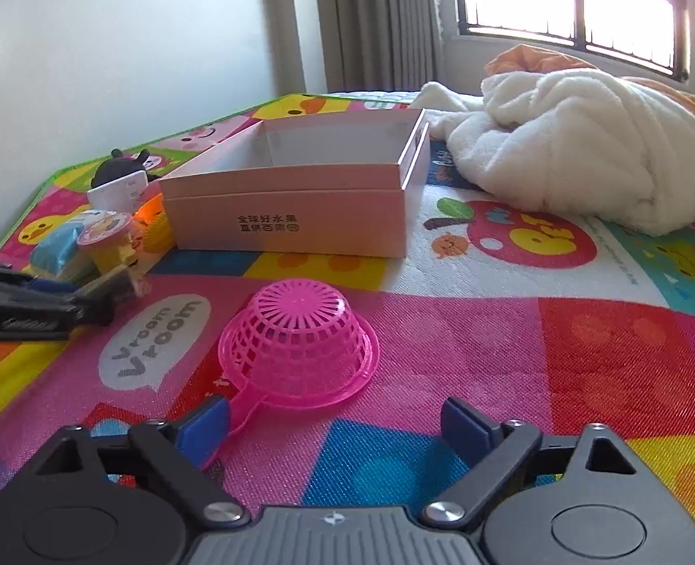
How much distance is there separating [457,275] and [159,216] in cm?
25.1

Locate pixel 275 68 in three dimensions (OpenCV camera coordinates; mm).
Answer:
(-258, -794, 1206)

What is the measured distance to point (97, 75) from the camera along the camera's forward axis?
1.865 ft

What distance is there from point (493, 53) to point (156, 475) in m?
2.137

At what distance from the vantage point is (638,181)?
0.267 metres

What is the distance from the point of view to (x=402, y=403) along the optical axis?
0.518 ft

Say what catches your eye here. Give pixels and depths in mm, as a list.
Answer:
- white fleece blanket (581, 144): 274 mm
- pale pink cardboard box (296, 210): 255 mm
- black plush toy (120, 169): 392 mm
- blue soft pack (54, 247): 254 mm
- bright cartoon-print play mat (531, 366): 166 mm
- pink printed lid (107, 237): 256 mm

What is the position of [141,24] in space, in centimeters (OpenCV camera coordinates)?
(-47.5, -62.5, 63.1)

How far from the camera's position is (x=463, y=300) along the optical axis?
8.34 inches

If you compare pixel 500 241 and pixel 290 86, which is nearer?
pixel 500 241

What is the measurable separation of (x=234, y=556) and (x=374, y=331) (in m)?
0.158

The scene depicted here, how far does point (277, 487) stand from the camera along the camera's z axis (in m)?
0.126

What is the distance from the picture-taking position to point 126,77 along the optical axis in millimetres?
645

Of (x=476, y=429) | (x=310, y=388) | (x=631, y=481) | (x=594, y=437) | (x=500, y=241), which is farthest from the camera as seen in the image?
(x=500, y=241)

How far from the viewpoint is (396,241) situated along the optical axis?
0.249m

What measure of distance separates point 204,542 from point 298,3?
153.8 cm

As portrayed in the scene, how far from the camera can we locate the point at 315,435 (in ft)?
0.479

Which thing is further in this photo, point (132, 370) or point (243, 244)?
point (243, 244)
